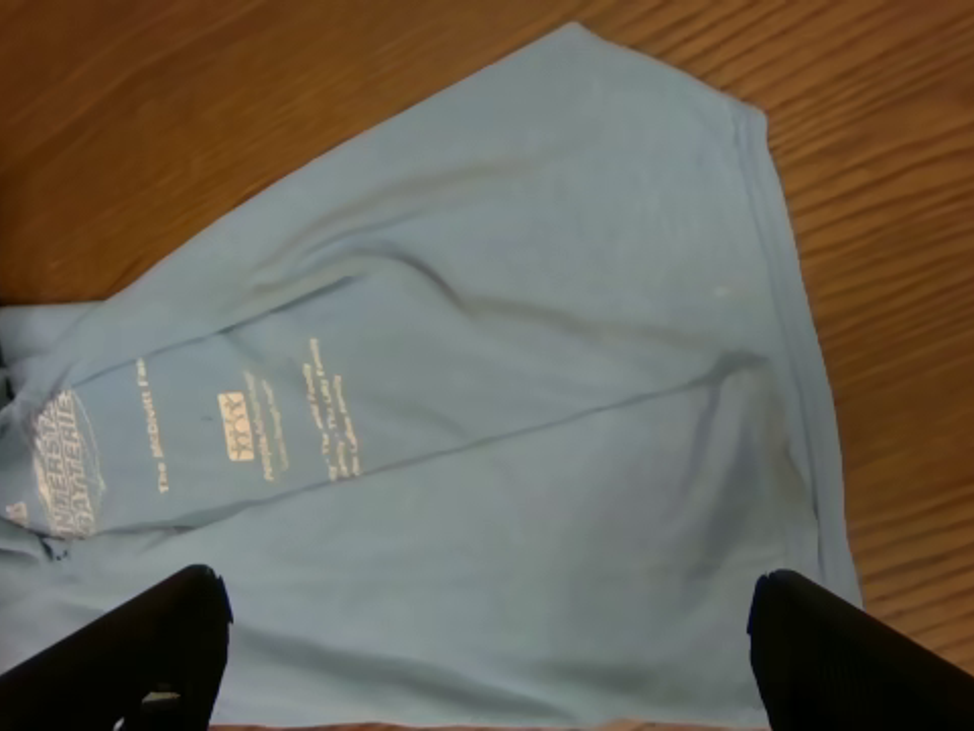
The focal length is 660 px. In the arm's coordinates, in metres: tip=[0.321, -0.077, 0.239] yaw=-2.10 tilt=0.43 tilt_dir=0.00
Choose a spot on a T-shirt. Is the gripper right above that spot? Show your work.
T-shirt: pixel (445, 403)
Going straight down, the gripper lands at: (598, 403)
Offset right in the image ~ -0.082 m
Offset up in the image ~ -0.003 m
Image right, in the arm's axes = (cos(yaw), sin(yaw)) = (cos(-2.10), sin(-2.10)) = (-0.505, -0.863)
Image up, in the arm's axes = (-sin(yaw), cos(yaw)) = (0.863, -0.505)
Move = offset right * image right + offset up * image up = -0.082 * (-0.505, -0.863) + (-0.003) * (0.863, -0.505) = (0.039, 0.072) m
New position = tip + move = (0.321, -0.077) + (0.039, 0.072) = (0.360, -0.005) m
Length of the move = sqrt(0.039**2 + 0.072**2) = 0.082 m
Lined up (within 0.02 m)? 0.082 >= 0.02, so no
